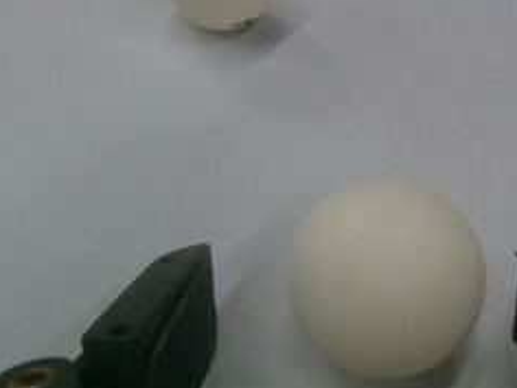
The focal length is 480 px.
From this photo, how wide is the white ball at x=386, y=268? In millimeters, please. Leave out the unit. 37
